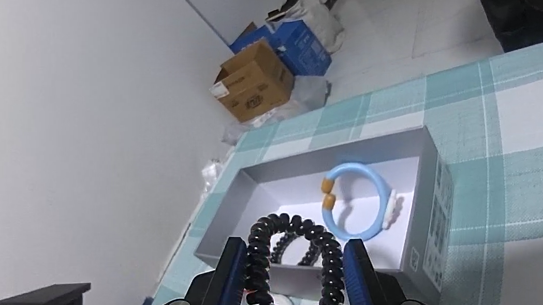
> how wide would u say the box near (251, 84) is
0.9 feet, roughly.
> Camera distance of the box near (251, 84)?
It's 3.9 feet away.
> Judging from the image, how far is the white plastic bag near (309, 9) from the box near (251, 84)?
About 1.9 feet, straight-line.
